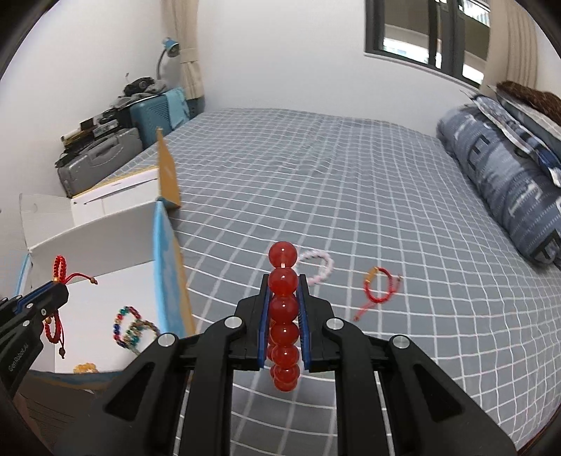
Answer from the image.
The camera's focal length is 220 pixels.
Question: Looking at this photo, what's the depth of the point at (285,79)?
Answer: 0.970 m

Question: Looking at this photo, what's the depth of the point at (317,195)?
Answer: 0.534 m

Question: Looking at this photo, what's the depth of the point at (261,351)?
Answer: 0.065 m

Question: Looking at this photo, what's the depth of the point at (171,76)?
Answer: 0.971 m

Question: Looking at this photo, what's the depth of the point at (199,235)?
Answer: 0.397 m

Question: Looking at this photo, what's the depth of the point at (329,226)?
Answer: 0.438 m

